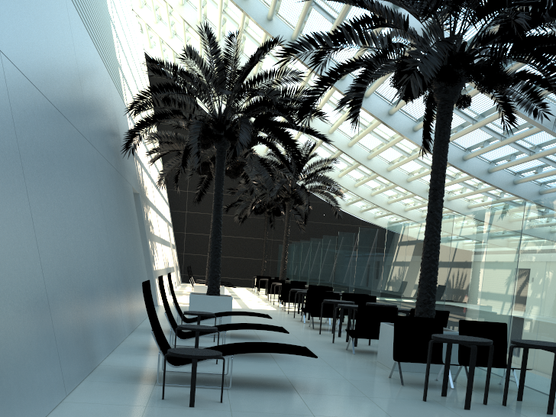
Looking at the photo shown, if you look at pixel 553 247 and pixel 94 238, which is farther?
pixel 94 238

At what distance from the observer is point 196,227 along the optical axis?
4038 cm

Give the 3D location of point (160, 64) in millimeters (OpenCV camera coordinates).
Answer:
(-2723, -3240, 16384)

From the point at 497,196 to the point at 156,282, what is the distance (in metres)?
13.7

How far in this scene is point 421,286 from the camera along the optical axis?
10.5 m

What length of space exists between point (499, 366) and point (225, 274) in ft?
104

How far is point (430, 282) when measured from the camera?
1044 cm

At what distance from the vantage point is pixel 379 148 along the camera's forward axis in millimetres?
27297

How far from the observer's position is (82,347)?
24.5 feet

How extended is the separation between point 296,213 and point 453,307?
25253 millimetres

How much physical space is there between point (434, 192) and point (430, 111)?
2317 mm

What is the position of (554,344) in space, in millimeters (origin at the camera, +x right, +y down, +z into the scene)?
(3197, 1562, 7651)

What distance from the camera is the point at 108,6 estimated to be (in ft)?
65.8

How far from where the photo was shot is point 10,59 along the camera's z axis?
6.83 metres

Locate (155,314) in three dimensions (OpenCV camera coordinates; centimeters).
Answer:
(-151, 128, 807)

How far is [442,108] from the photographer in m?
10.7

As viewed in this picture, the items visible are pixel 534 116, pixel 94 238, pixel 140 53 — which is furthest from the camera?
pixel 140 53

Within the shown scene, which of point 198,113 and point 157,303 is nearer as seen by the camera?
point 157,303

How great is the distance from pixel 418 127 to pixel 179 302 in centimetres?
946

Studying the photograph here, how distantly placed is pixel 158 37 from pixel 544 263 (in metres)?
30.3

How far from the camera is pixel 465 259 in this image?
479 inches

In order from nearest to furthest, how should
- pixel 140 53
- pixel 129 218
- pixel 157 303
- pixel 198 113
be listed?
pixel 129 218 → pixel 157 303 → pixel 198 113 → pixel 140 53

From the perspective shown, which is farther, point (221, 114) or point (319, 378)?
point (221, 114)
